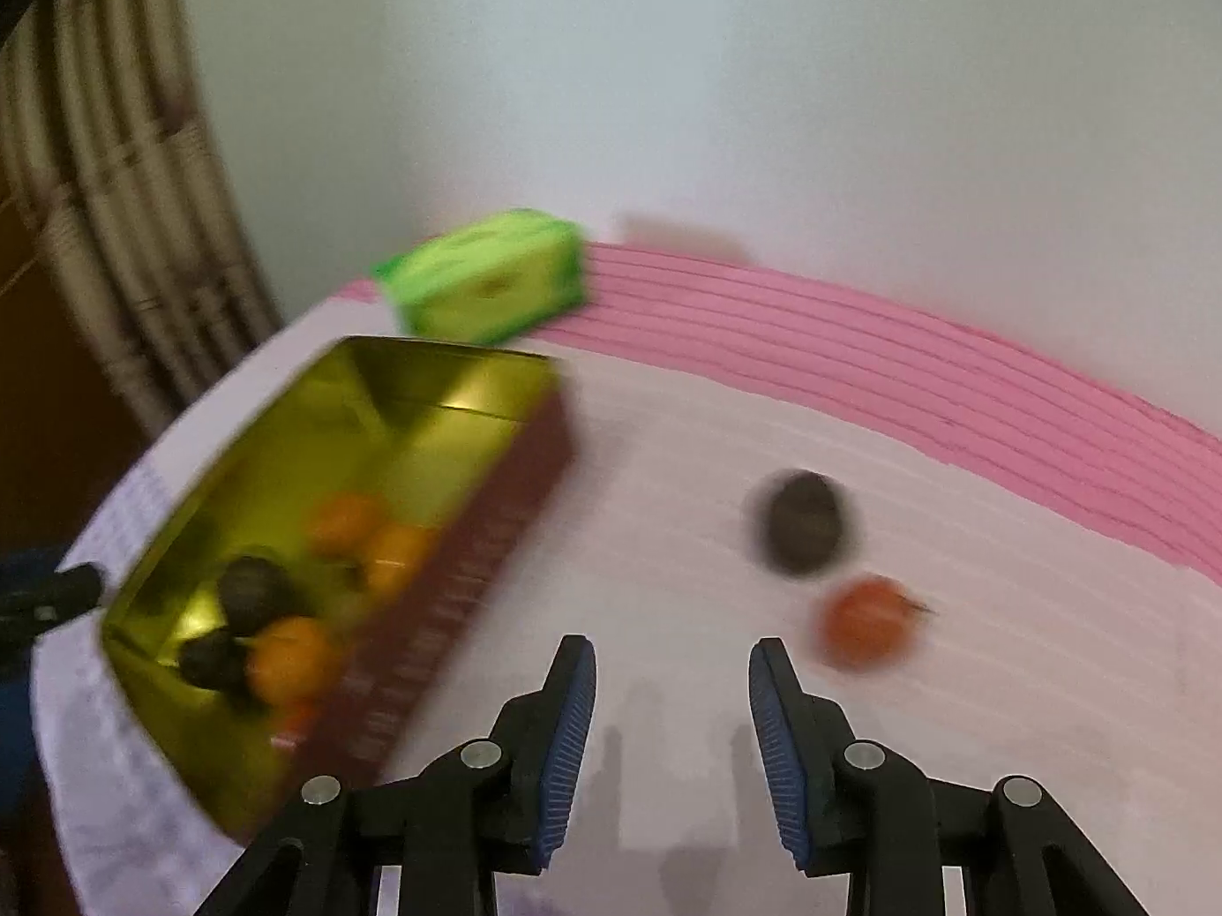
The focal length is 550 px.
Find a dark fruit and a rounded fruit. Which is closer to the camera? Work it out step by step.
Dark fruit: at (805, 523), depth ≈ 20.2 cm
Rounded fruit: at (296, 659), depth ≈ 16.4 cm
Compare the depths: 16.4 < 20.2
Closer to the camera: rounded fruit
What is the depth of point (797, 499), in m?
0.204
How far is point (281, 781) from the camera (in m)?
0.118
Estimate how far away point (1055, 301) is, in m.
0.276
